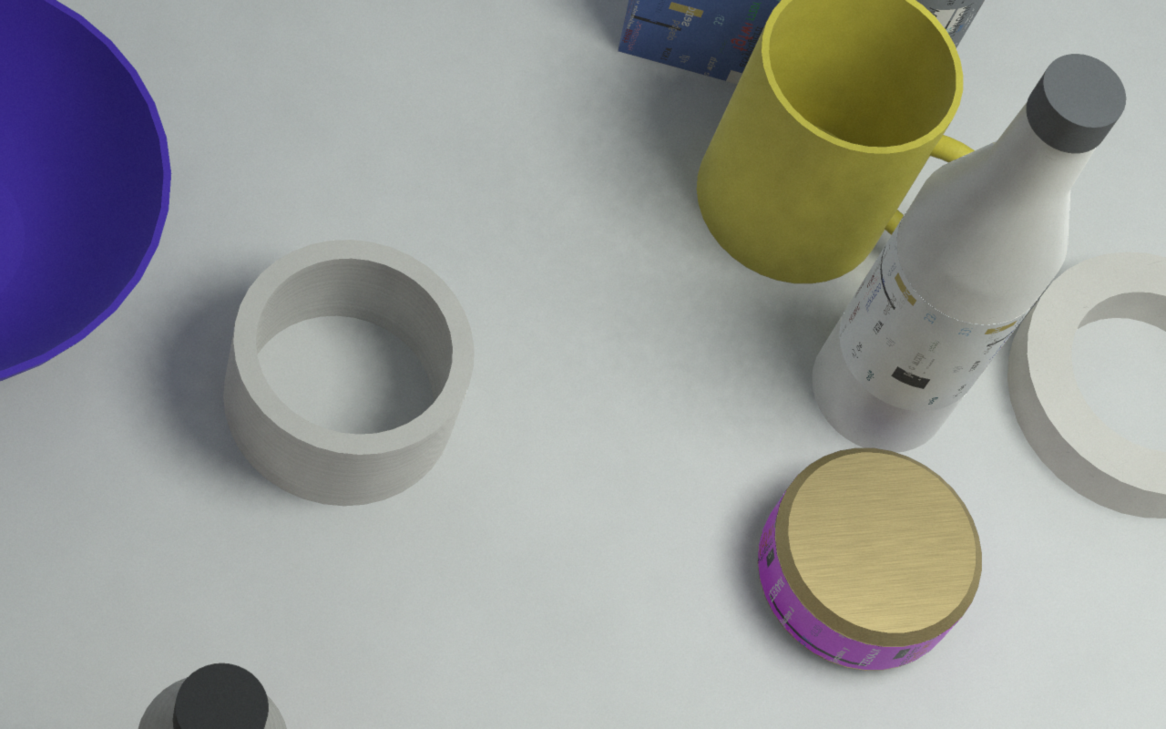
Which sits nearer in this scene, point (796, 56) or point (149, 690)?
point (149, 690)

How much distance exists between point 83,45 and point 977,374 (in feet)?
1.243

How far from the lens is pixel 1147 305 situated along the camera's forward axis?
1.111 m

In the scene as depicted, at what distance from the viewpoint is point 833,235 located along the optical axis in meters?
1.060

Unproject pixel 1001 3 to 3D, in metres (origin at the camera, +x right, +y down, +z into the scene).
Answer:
(0.194, -0.168, 1.189)

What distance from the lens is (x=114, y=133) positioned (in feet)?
3.353

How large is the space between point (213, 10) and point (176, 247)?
118 mm

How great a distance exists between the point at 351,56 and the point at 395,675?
282 mm

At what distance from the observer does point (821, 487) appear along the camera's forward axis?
1013 millimetres

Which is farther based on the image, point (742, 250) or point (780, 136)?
point (742, 250)

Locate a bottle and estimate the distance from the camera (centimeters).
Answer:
[965, 265], 94.1 centimeters

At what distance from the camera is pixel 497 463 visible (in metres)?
1.028

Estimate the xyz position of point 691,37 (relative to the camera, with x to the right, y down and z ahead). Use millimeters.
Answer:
(47, -142, 1112)

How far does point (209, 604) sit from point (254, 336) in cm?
10.3

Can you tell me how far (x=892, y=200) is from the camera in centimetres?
105.0

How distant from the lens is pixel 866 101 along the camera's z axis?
110.0cm

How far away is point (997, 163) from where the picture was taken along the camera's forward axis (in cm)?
91.5

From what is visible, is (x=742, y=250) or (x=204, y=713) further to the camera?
(x=742, y=250)
